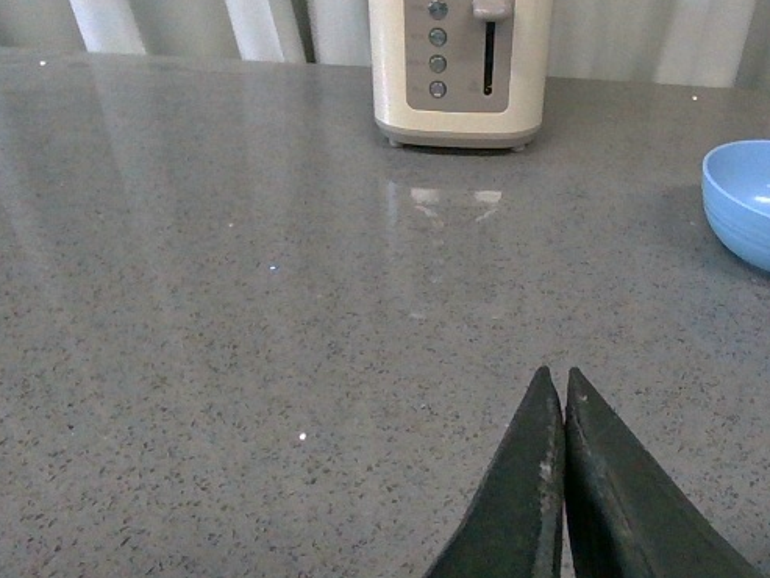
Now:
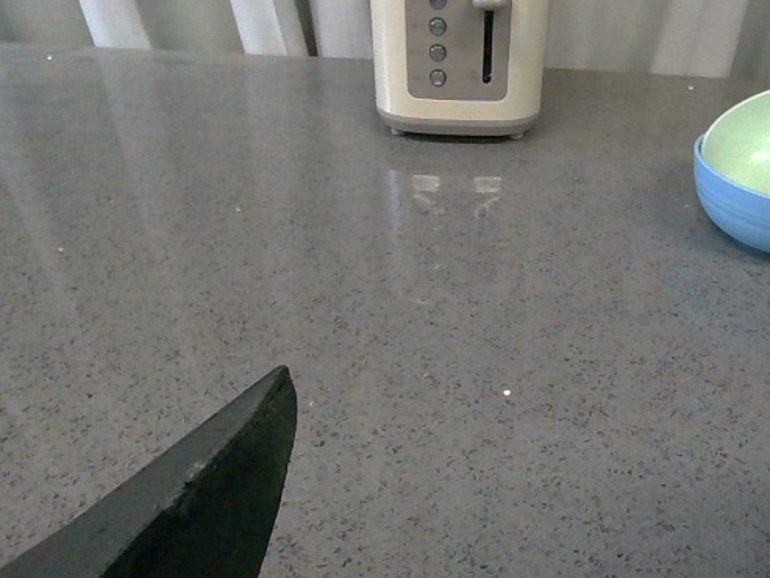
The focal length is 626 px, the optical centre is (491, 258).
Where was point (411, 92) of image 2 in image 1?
[410, 104]
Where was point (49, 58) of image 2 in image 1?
[41, 64]
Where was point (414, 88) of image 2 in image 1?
[413, 99]
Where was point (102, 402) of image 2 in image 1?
[83, 434]
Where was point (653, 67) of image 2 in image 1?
[657, 77]
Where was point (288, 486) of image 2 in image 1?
[276, 529]
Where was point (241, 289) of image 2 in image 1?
[232, 311]
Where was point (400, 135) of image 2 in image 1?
[398, 146]
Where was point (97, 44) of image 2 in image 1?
[90, 49]
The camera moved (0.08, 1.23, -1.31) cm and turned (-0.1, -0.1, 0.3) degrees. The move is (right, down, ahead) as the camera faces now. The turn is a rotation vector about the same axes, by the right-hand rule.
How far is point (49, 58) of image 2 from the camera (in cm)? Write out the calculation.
Match in image 1: (41, 64)
Lens distortion: small
With the camera's turn undone = (41, 64) rotated by (0.1, 0.1, -0.3) degrees = (41, 65)
Disparity in x = 41 − 49 = -8 px, too small to triangulate
Depth ≈ 77.6 cm
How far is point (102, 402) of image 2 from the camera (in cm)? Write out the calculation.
Match in image 1: (83, 434)
Lens distortion: small
With the camera's turn undone = (83, 434) rotated by (0.1, 0.1, -0.3) degrees = (86, 435)
Disparity in y = 435 − 402 = 33 px
Pixels from centre = 435 − 258 = 177 px
Depth = (focal length × move down − pixels from centre × move ahead) ÷ disparity = (626 × 1.23 − 177 × (-1.31)) ÷ 33 = (769.98 − (-231.87)) ÷ 33 = 1001.85 ÷ 33 = 30.4 cm
